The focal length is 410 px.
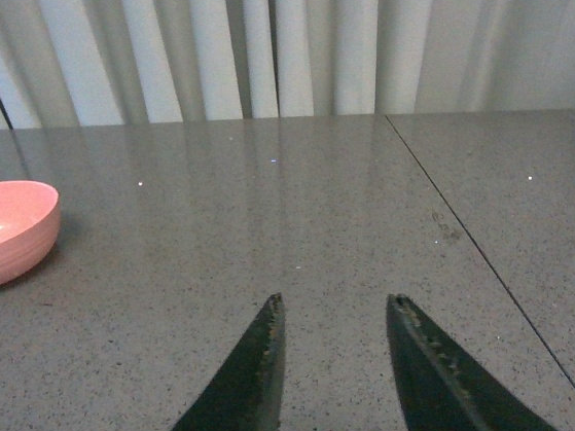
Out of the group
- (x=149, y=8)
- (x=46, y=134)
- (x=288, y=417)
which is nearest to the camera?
(x=288, y=417)

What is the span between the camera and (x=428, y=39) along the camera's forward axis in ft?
2.22

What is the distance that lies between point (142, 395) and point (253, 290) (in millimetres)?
116

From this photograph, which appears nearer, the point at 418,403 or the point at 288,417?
the point at 418,403

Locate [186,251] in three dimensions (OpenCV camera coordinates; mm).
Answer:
(-96, 34, 392)

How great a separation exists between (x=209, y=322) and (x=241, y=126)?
45.0cm

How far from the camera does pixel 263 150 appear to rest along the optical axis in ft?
1.97

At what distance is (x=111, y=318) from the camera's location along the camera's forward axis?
318mm

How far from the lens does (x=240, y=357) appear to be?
7.5 cm

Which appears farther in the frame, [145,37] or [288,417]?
[145,37]

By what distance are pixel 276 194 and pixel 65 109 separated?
0.50 m

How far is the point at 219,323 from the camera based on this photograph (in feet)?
1.02

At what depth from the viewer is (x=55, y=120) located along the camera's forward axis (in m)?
0.75

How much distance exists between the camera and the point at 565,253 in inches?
14.56

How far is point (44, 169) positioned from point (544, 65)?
82.8 cm

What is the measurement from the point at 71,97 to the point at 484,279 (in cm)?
71.0

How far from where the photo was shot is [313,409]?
247 mm

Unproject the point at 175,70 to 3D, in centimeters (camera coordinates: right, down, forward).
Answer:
(-19.3, -25.1, 70.3)

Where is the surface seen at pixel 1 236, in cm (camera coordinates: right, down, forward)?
(-28.4, 2.0, 40.4)

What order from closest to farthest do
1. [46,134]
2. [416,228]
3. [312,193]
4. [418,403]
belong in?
[418,403]
[416,228]
[312,193]
[46,134]

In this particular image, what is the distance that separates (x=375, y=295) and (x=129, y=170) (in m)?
0.39

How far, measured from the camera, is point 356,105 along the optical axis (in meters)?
0.72

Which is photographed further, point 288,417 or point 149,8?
point 149,8
